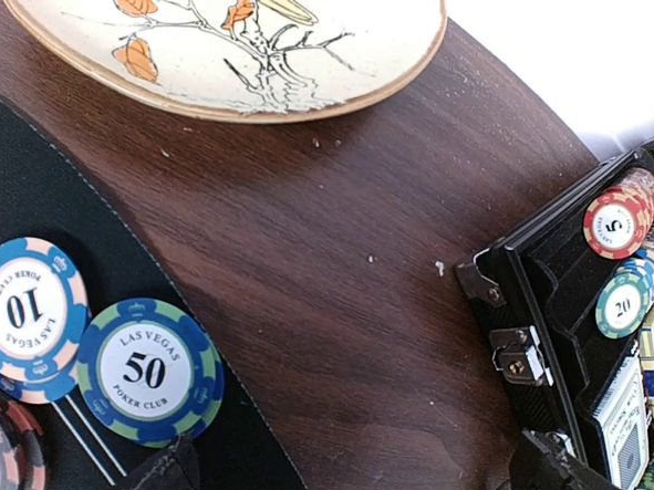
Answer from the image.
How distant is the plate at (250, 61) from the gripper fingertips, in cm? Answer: 13.4
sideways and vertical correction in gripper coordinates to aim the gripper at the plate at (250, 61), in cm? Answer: left by 3.8 and up by 10.5
